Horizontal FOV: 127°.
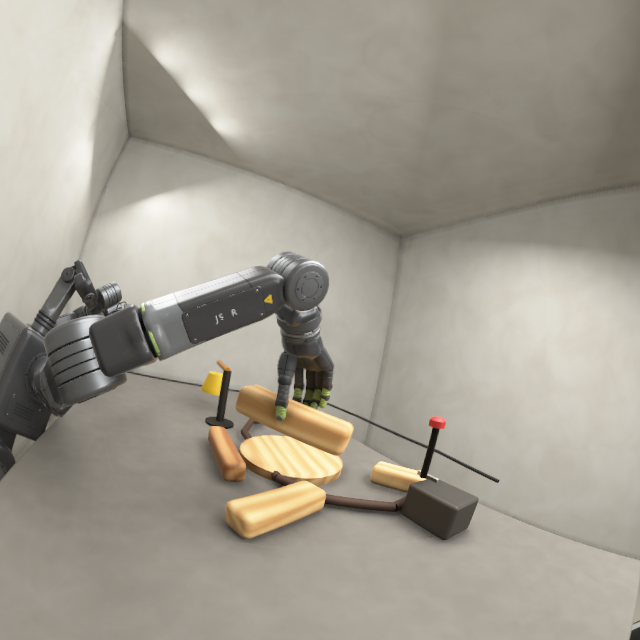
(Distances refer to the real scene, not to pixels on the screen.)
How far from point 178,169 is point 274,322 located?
5.808ft

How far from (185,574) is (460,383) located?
2.629 m

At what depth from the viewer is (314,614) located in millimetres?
218

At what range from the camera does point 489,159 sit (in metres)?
1.671

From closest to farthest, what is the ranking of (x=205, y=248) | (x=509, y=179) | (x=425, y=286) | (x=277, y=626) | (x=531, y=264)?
(x=277, y=626) < (x=509, y=179) < (x=531, y=264) < (x=205, y=248) < (x=425, y=286)

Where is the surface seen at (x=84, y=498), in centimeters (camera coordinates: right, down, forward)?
(-37.9, 28.7, 29.2)

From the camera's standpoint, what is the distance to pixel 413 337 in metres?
3.060

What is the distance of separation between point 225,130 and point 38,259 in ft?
5.642

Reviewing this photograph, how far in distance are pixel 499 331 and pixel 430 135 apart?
1.674 meters

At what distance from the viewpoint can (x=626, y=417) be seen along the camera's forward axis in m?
1.055

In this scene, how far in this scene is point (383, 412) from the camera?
319.2 cm

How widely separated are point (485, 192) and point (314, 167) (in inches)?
61.20

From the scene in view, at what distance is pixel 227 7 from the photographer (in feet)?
2.637

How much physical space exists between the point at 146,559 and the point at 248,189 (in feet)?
9.474

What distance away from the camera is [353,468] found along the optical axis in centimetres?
74.3

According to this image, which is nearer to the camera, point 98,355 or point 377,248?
point 98,355

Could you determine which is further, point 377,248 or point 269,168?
point 377,248

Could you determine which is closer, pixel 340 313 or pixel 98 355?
pixel 98 355

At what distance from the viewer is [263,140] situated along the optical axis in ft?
6.763

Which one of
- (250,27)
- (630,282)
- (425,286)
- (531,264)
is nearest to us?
(250,27)

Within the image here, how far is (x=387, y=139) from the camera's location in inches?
71.31

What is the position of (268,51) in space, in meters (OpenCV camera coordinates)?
(-0.296, -1.546, 1.141)

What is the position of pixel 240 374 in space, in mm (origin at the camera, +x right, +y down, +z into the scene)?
(-740, 507, 2598)
